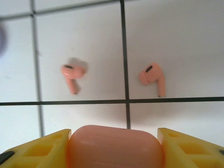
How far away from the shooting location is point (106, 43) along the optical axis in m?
0.139

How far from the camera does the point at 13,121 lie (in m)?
0.166

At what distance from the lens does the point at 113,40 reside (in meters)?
0.138

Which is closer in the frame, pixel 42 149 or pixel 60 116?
pixel 42 149

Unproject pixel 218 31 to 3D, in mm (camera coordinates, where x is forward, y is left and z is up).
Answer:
(120, -93, 47)

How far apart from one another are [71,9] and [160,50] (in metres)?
0.101

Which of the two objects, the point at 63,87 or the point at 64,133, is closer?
the point at 64,133

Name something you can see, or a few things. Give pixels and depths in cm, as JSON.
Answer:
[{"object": "table", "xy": [175, 42], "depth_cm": 12.7}]

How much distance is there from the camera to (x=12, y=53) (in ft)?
0.527

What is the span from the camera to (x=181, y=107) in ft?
0.423

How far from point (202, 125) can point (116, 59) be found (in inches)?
4.00

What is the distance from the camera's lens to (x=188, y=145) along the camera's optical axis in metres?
0.069

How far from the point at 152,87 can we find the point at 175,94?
2.2 cm

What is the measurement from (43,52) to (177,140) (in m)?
0.152

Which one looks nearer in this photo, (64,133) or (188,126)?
(64,133)

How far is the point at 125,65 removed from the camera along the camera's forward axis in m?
0.137

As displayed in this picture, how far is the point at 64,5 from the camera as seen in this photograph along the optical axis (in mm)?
146

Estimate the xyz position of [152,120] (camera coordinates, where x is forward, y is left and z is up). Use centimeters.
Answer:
(13.4, -3.9, -3.4)
